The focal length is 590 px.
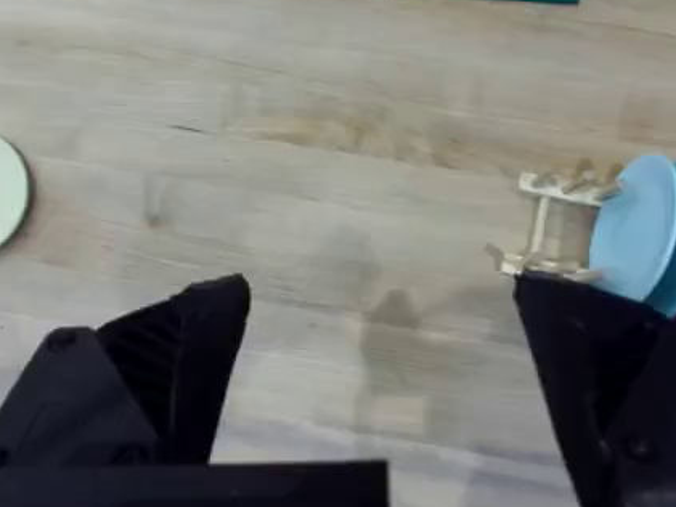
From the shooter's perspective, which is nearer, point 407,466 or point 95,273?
point 407,466

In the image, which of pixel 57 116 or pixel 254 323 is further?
pixel 57 116

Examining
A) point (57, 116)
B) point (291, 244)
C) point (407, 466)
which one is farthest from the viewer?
point (57, 116)

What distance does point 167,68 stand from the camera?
52.9cm

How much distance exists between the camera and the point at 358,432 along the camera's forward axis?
475 mm

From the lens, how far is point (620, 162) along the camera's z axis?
471 mm

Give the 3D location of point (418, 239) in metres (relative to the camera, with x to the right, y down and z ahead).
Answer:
(0.067, -0.011, 0.485)

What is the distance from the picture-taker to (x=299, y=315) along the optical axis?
1.610 ft

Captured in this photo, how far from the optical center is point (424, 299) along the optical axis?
1.573ft

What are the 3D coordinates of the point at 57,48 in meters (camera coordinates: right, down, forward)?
(-0.252, -0.185, 0.545)

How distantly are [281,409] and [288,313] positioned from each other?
0.078m

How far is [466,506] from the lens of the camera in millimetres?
458

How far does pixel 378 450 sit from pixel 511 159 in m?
0.262

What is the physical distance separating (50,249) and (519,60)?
43.5 centimetres

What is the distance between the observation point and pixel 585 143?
18.76 inches

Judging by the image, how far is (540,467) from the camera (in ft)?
1.489

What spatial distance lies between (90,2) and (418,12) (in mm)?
297

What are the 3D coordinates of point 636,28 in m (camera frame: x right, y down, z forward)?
(0.255, -0.193, 0.482)

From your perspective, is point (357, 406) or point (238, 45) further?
point (238, 45)

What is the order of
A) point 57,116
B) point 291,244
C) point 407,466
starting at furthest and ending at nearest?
point 57,116
point 291,244
point 407,466

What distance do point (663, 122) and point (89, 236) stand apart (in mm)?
496

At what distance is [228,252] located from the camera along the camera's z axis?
19.85 inches

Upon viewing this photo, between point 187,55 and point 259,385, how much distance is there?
296 millimetres
